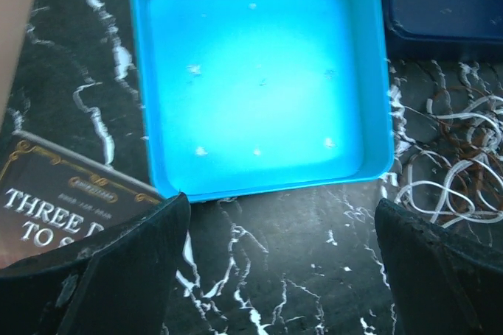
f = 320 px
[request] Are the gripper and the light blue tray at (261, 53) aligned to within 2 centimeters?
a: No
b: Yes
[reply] a
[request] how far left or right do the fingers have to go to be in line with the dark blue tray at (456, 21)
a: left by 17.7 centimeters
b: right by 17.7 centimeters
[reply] b
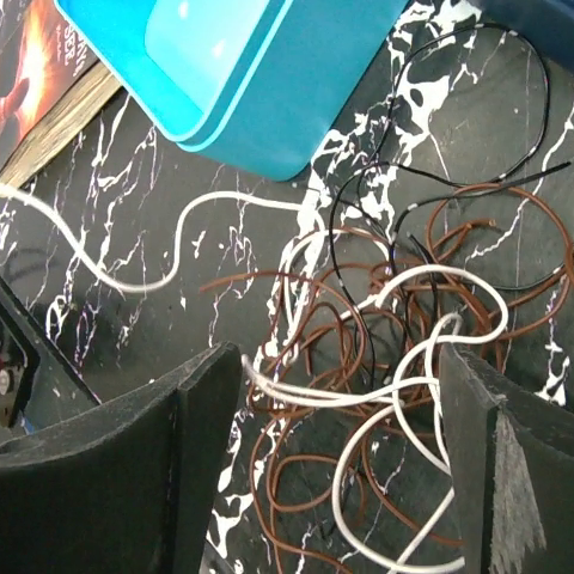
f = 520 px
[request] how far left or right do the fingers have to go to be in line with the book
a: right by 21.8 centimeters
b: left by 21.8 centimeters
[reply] b
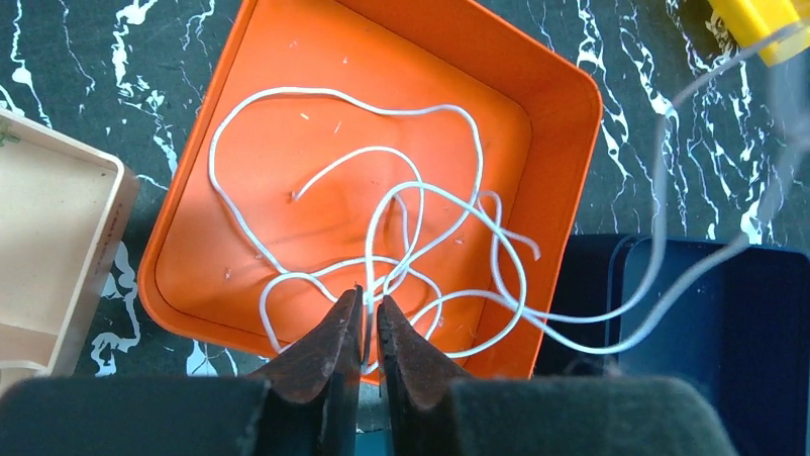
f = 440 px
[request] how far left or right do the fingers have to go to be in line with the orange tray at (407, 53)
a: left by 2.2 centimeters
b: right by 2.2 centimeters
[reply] b
